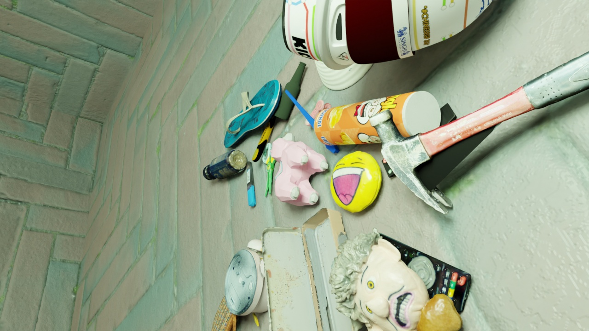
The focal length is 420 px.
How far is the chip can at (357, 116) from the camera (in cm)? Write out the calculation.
Edges: (314, 132), (440, 108)
Real span across the view: about 18.7 cm
Span in the image = sqrt((440 - 314)^2 + (132 - 108)^2) = 128 px
Distance from the camera = focal length * real span / span in the image = 420 * 18.7 / 128 = 61.4 cm
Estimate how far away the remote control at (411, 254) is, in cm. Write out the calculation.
Edges: (381, 236), (471, 278)
Real span across the view: about 12.2 cm
Span in the image = sqrt((471 - 381)^2 + (278 - 236)^2) = 99 px
Distance from the camera = focal length * real span / span in the image = 420 * 12.2 / 99 = 51.8 cm
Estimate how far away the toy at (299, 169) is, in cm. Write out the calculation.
Edges: (291, 133), (291, 204)
Real span across the view: about 12.8 cm
Span in the image = 204 - 133 = 71 px
Distance from the camera = focal length * real span / span in the image = 420 * 12.8 / 71 = 75.7 cm
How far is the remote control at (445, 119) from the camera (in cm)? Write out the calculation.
Edges: (386, 170), (452, 110)
Real span across the view: about 12.2 cm
Span in the image = sqrt((452 - 386)^2 + (170 - 110)^2) = 89 px
Distance from the camera = focal length * real span / span in the image = 420 * 12.2 / 89 = 57.6 cm
